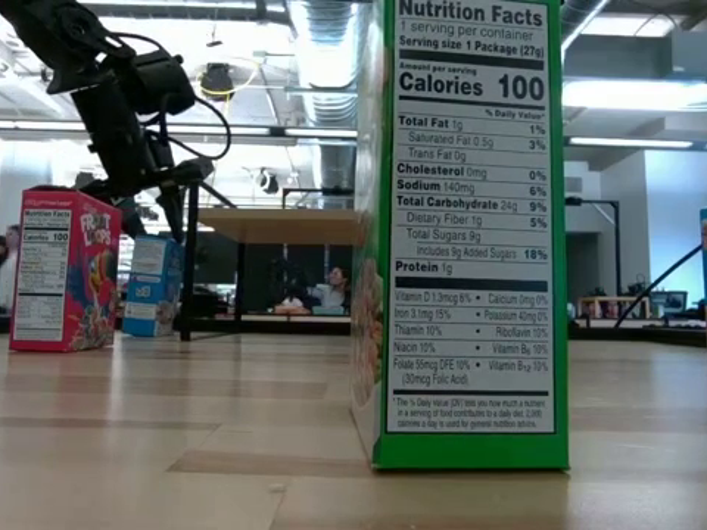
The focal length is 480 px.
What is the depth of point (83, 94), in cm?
51.9
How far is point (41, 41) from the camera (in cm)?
50.6
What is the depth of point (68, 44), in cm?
49.8
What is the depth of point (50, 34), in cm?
48.9
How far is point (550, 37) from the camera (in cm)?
41.6
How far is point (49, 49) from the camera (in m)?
0.511
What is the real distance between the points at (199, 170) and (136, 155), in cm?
7.7
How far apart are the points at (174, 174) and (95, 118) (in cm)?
10.1
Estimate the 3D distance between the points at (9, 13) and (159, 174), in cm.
21.1
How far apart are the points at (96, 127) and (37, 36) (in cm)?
10.2
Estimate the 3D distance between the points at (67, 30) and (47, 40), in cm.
2.5
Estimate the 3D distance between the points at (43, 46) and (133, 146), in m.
0.131
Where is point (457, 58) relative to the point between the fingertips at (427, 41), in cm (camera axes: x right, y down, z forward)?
2.8, 0.8, 1.4
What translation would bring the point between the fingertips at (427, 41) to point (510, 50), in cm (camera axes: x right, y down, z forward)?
7.0, 0.6, 0.2
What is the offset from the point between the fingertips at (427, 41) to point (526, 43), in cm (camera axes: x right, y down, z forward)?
8.2, 0.3, -0.3
